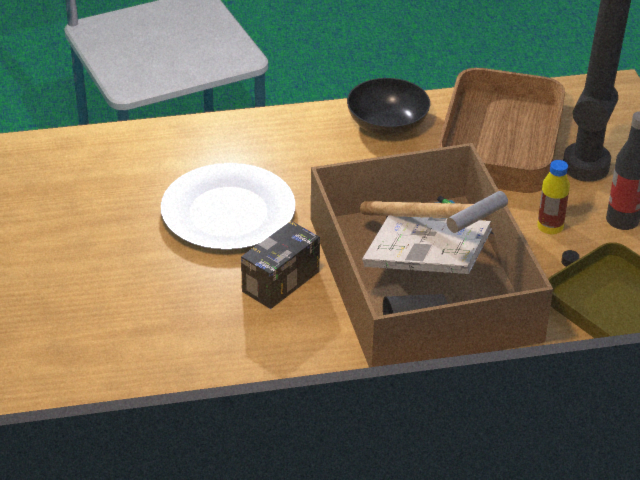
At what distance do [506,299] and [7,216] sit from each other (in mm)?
932

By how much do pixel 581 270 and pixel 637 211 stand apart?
0.549 ft

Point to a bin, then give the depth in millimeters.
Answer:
(507, 124), 2986 millimeters

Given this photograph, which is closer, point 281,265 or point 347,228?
point 281,265

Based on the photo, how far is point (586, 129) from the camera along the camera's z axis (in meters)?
2.79

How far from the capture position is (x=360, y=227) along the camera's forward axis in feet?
9.01

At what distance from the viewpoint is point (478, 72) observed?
3.04 meters

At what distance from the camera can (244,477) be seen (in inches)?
90.35

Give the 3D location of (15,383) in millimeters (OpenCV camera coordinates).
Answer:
(-488, 230, 2446)

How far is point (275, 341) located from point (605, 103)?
2.478 ft

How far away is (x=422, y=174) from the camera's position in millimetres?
2755

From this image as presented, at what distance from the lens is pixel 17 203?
9.151 feet

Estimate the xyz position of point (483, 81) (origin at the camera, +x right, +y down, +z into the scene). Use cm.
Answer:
(32.7, -31.7, 305.3)

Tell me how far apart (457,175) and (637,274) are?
0.37 metres

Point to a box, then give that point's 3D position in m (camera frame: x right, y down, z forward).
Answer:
(280, 264), at (-0.066, 0.041, 2.548)

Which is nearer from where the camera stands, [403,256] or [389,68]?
[403,256]

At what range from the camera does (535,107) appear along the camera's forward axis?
9.942 feet

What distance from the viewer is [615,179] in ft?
8.87

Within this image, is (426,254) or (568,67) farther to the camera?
(568,67)
